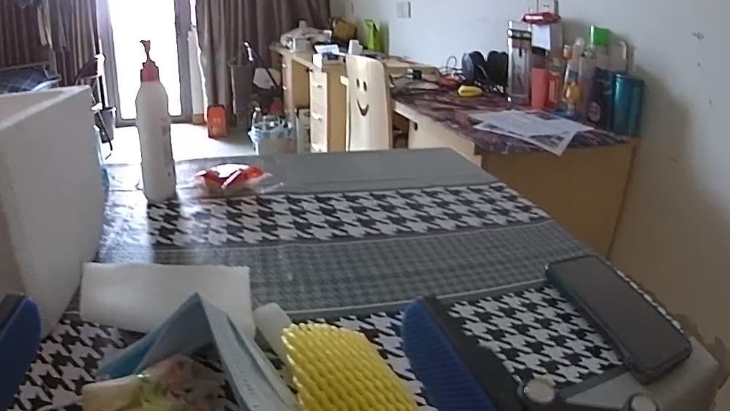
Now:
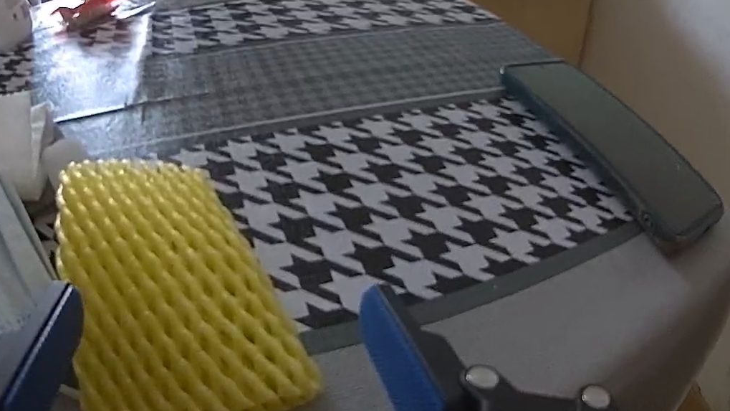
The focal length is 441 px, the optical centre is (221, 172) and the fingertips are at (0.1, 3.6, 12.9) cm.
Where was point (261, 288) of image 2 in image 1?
[414, 403]
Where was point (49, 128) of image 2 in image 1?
[254, 295]
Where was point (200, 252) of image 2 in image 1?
[380, 381]
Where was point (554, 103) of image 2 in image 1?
[579, 290]
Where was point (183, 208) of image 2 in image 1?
[366, 357]
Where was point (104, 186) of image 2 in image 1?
[319, 341]
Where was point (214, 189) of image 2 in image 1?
[372, 346]
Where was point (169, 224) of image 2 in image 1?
[361, 365]
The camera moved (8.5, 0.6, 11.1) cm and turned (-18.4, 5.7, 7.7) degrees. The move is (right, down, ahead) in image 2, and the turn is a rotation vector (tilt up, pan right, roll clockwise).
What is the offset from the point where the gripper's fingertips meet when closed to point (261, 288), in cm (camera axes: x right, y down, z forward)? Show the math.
Match in image 1: (414, 403)
Lens distortion: too large to triangulate
Estimated depth ~ 13.5 cm
Right of the camera ~ 1.3 cm
Down from the camera ~ 3.7 cm
From the fingertips = (right, down, depth) - fingertips = (1.3, 3.7, 13.5) - (0.1, 3.6, 12.9) = (1.2, 0.1, 0.6) cm
Would closing now pinch that exact spot? maybe
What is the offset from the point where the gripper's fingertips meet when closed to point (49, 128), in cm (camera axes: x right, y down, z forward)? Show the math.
Match in image 1: (254, 295)
Lens distortion: too large to triangulate
Estimated depth ~ 21.3 cm
Right of the camera ~ -8.8 cm
Down from the camera ~ -2.2 cm
From the fingertips = (right, down, depth) - fingertips = (-8.8, -2.2, 21.3) - (0.1, 3.6, 12.9) = (-8.9, -5.8, 8.4) cm
Would closing now pinch that exact spot? no
